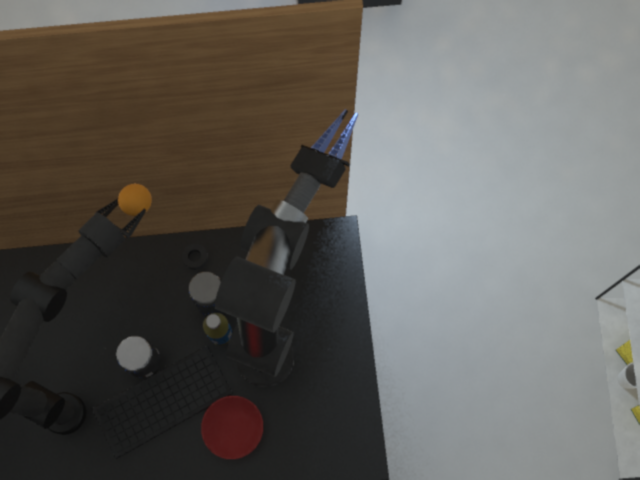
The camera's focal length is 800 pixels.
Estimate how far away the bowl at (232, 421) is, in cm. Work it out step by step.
Physical size ≈ 13.8 cm
Endpoints: (232, 396), (232, 458)
Apparent size = 458 − 396 = 62 px
Depth = focal length × physical size ÷ apparent size = 800 × 13.8 ÷ 62 = 178.1 cm
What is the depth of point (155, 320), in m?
1.931
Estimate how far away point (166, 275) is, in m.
1.966
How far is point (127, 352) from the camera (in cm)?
180.2
